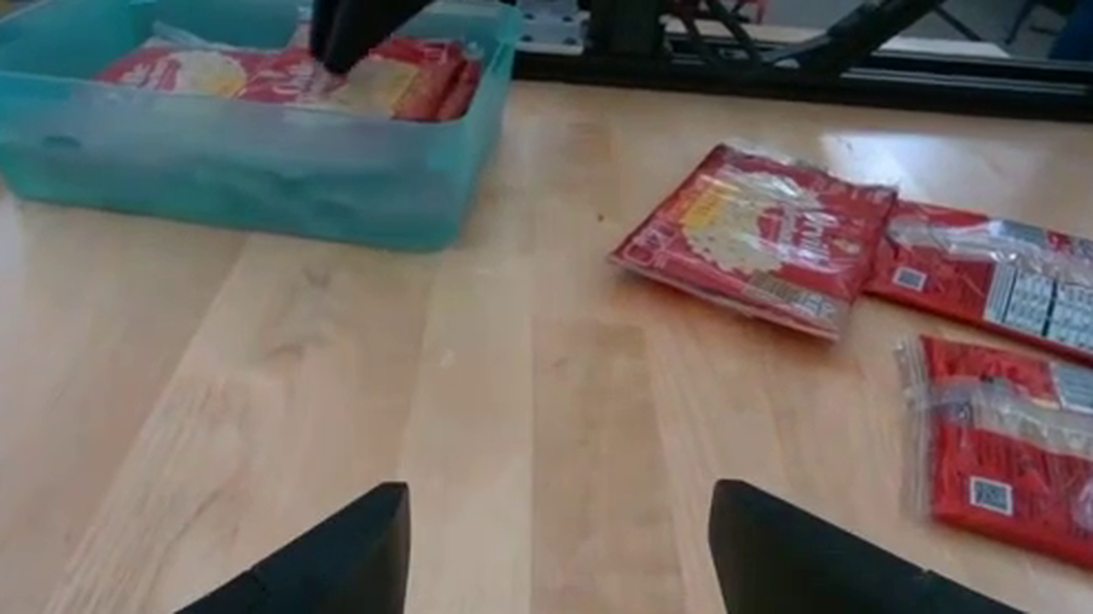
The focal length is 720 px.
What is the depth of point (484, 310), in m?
0.316
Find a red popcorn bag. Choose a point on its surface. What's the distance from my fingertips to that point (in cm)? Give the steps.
Where the fingertips would meet: pixel (564, 525), depth ≈ 11.0 cm
Red popcorn bag: pixel (760, 237), depth ≈ 34.9 cm
Ahead = object depth - fingertip depth = 34.9 - 11.0 = 23.9 cm
Right of the fingertips ≈ 11.8 cm
Down from the fingertips ≈ -9.9 cm
Straight-line distance = sqrt(ahead^2 + right^2 + down^2) = sqrt(23.9^2 + 11.8^2 + (-9.9)^2) = 28.4 cm
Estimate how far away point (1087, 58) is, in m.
0.528
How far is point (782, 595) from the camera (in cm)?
8.4
